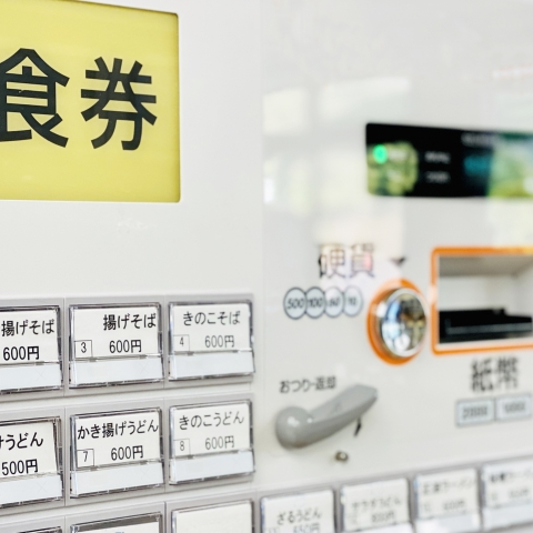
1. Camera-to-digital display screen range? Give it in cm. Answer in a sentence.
The depth is 72 cm.
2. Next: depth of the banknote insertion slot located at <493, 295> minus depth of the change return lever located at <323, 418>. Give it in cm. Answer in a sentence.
That's about 11 cm.
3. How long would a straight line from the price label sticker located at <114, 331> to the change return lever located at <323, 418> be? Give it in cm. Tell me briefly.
About 14 cm.
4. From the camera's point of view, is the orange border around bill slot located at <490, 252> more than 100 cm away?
No
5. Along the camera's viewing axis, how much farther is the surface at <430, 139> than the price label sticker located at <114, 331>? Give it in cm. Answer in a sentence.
It's 9 cm farther away.
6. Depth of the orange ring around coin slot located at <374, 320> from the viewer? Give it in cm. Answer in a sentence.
Its depth is about 69 cm.
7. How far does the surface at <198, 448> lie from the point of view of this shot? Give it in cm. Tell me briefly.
Close to 64 cm.
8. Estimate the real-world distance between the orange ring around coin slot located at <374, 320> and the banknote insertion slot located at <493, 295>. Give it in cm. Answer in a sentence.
My estimate is 12 cm.
